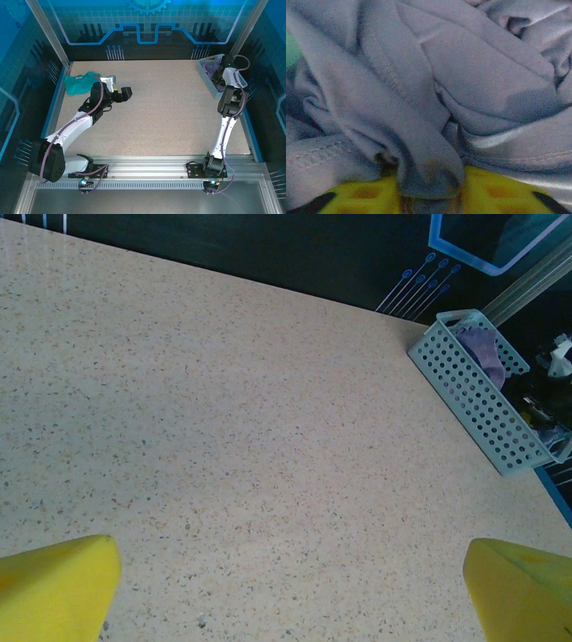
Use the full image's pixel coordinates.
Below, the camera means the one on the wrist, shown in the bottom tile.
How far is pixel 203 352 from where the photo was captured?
0.392 m

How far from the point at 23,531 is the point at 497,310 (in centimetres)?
85.8

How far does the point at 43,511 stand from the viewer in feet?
0.795

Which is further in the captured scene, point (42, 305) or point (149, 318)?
point (149, 318)

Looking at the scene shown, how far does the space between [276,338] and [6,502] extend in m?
0.340

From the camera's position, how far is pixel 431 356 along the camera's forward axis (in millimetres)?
588

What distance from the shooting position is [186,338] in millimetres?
391

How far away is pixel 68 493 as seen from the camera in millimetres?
256

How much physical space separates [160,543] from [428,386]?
505mm

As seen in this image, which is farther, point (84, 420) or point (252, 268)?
point (252, 268)

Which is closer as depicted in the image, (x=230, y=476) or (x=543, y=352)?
(x=230, y=476)

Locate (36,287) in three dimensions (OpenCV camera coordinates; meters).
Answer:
(-0.240, -0.136, 0.332)

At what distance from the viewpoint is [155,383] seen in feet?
1.118

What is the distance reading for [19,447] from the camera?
0.836 feet

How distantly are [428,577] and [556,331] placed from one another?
57.8 centimetres

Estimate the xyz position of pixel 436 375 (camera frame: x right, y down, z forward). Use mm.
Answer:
(255, -89, 586)

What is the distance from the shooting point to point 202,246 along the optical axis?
0.450 metres
